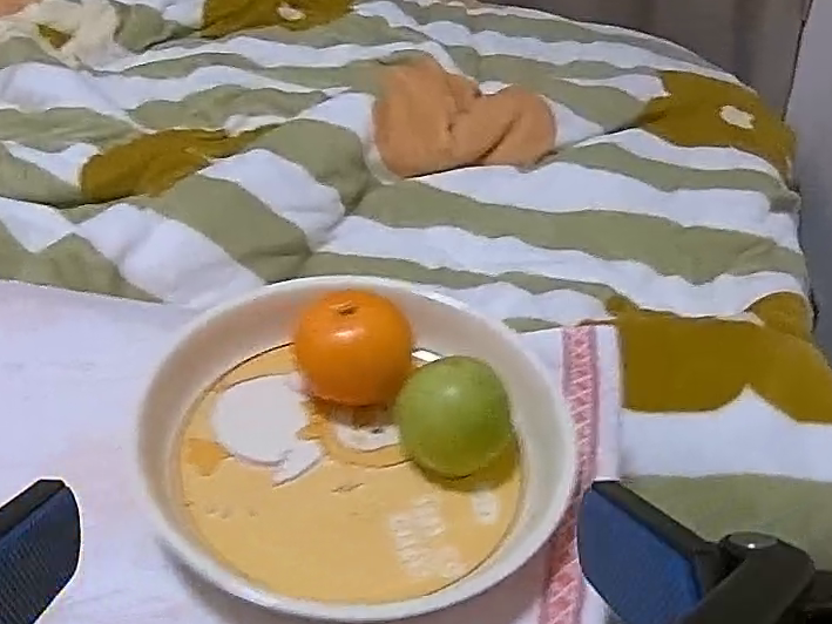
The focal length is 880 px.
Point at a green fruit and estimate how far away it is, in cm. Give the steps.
Location: (450, 407)
Opposite edges: (440, 359), (468, 476)
Apparent size = sqrt((468 - 440)^2 + (476 - 359)^2) = 120 px
Real size: about 5.4 cm
Depth = focal length * real size / apparent size = 880 * 5.4 / 120 = 39.6 cm
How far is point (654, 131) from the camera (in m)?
1.011
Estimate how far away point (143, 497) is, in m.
0.347
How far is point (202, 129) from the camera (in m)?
1.014
